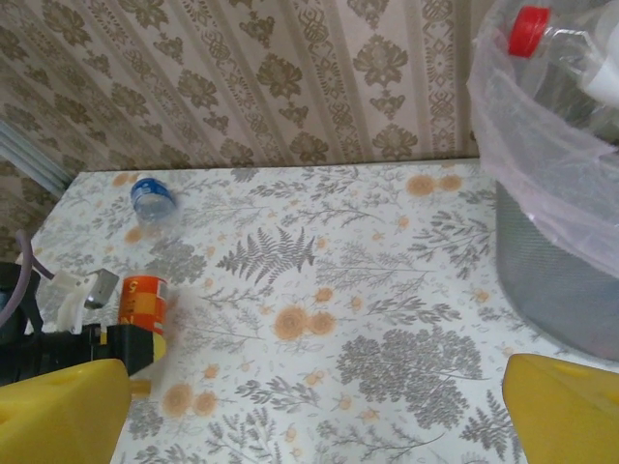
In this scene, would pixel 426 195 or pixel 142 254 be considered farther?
pixel 142 254

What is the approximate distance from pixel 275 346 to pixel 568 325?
1.037 ft

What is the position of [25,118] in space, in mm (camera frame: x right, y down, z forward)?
(-564, -223, 735)

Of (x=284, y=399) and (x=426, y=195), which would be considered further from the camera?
(x=426, y=195)

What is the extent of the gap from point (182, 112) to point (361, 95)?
303mm

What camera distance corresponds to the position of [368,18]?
431 millimetres

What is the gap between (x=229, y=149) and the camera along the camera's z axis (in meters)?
0.678

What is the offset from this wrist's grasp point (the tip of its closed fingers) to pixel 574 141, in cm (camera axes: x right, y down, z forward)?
(12.1, -7.7, 8.0)

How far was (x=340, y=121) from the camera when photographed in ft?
1.865

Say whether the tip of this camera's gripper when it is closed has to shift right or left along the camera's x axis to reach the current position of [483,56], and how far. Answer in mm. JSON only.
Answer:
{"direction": "right", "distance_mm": 104}

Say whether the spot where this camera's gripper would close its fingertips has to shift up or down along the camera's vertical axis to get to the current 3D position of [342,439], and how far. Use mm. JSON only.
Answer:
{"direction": "down", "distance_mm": 183}

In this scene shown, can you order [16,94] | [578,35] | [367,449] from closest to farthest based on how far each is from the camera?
[578,35] → [367,449] → [16,94]

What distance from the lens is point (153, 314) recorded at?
494 millimetres

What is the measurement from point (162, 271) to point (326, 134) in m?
0.341

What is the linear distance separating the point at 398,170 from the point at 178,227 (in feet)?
1.252

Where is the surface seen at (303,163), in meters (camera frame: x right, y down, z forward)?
(-0.016, -0.119, 0.666)

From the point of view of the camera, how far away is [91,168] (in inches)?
33.00

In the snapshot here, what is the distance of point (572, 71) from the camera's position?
238 millimetres

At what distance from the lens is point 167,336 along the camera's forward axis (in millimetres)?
534

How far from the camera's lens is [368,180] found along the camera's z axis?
0.582m

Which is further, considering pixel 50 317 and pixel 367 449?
pixel 50 317

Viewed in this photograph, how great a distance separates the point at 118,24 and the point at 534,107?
542 millimetres

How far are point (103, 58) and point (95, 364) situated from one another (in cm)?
62.1

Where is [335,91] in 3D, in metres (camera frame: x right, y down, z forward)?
(0.032, -0.196, 0.525)

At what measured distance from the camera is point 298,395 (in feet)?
1.422

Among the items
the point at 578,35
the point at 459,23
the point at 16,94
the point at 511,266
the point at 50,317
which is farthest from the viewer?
the point at 16,94

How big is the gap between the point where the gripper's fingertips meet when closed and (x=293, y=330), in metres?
0.399
